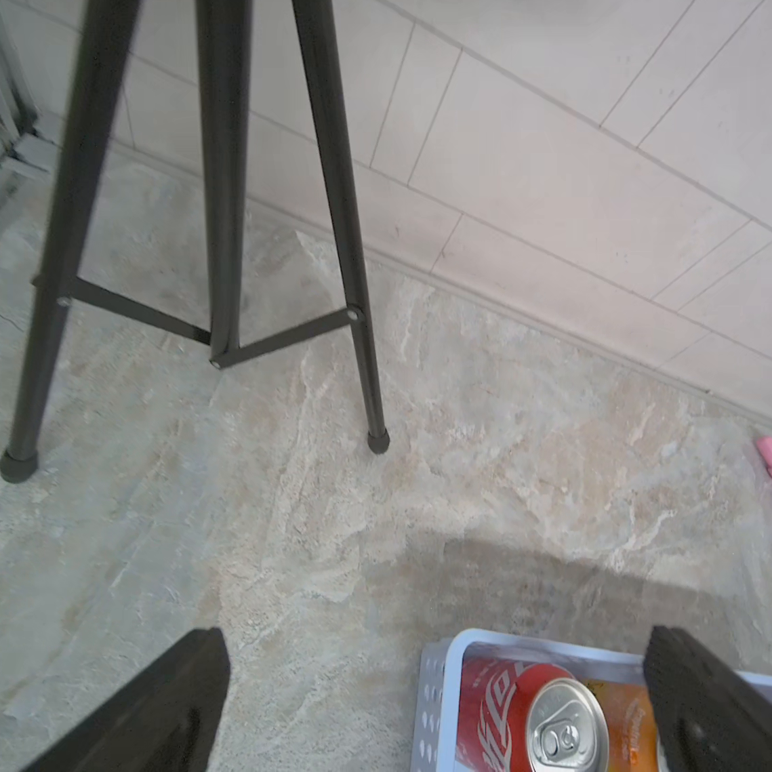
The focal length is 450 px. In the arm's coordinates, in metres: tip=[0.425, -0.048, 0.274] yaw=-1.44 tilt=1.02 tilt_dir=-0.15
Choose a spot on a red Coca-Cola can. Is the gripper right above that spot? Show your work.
Red Coca-Cola can: at (532, 725)
Spot straight below the gripper: (283, 646)
Error right in the picture ~ 0.116 m
Error up in the picture ~ -0.034 m
Picture right, in the arm's axes = (cos(yaw), sin(yaw)) = (cos(-1.44), sin(-1.44)) = (0.130, -0.991)
Picture up, in the arm's axes = (-sin(yaw), cos(yaw)) = (0.991, 0.130)
Move = error right * picture right + error up * picture up = 0.116 * (0.130, -0.991) + (-0.034) * (0.991, 0.130) = (-0.019, -0.119) m
Goal = tip + move = (0.425, -0.048) + (-0.019, -0.119) = (0.406, -0.167) m
Length of the move = sqrt((-0.019)**2 + (-0.119)**2) = 0.121 m
Lined up (within 0.02 m)? 0.121 >= 0.02, so no
